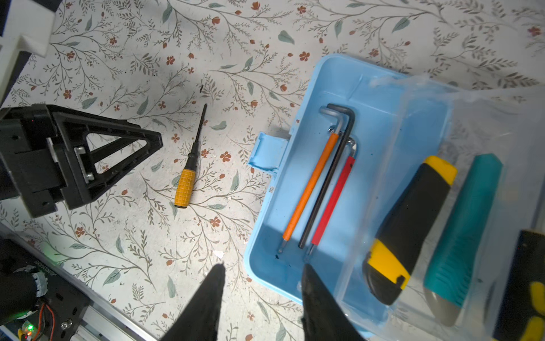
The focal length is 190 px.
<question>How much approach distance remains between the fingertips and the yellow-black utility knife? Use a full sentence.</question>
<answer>Looking down the gripper's axis, the fingertips are behind the yellow-black utility knife by 7.4 centimetres.</answer>
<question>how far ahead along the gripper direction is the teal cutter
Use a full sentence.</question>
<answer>Moving straight along its axis, the tool tip reaches the level of the teal cutter after 7.3 centimetres.</answer>
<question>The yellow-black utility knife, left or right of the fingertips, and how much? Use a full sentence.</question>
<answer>Seen from the wrist camera, the yellow-black utility knife is offset from the fingertips by 14.1 centimetres right.</answer>
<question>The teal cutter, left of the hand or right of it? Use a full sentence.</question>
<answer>In the photo, the teal cutter is found to the right of the gripper.</answer>
